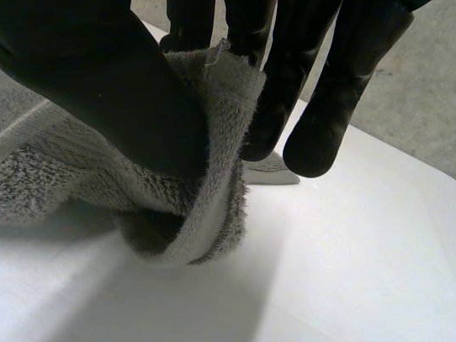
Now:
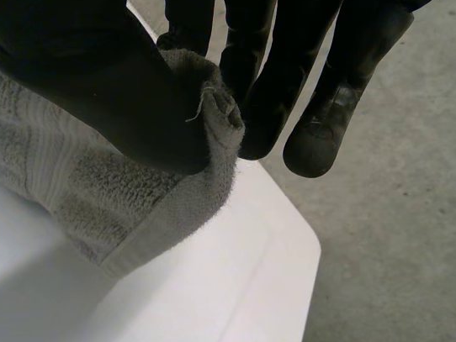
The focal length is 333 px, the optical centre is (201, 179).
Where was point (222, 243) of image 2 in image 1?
[380, 208]
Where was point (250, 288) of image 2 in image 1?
[450, 254]
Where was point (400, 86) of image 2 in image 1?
out of view
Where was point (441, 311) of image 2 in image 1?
out of view
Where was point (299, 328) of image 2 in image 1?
out of view
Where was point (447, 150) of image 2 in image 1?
out of view
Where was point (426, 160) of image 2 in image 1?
out of view
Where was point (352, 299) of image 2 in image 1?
out of view
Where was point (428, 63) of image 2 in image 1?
out of view
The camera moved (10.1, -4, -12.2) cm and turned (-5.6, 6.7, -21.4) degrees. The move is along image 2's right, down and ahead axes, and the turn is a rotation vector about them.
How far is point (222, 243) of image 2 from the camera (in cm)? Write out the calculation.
Same point in image 1: (380, 208)
Lens distortion: small
Without the rotation = (380, 208) rotated by (5.6, -6.7, 21.4) degrees = (316, 228)
Shift in x = 316 - 222 = 94 px
Pixels from centre = 316 - 201 = 115 px
Depth = (focal length × move right - pixels from centre × move ahead) / shift = (333 × 10.1 - 115 × (-12.2)) / 94 = (3363.3 - (-1403)) / 94 = 4766.3 / 94 = 50.7 cm
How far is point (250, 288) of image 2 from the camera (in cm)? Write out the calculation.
Same point in image 1: (450, 254)
Lens distortion: small
Without the rotation = (450, 254) rotated by (5.6, -6.7, 21.4) degrees = (356, 287)
Shift in x = 356 - 250 = 106 px
Pixels from centre = 356 - 201 = 155 px
Depth = (focal length × move right - pixels from centre × move ahead) / shift = (333 × 10.1 - 155 × (-12.2)) / 106 = (3363.3 - (-1891)) / 106 = 5254.3 / 106 = 49.6 cm
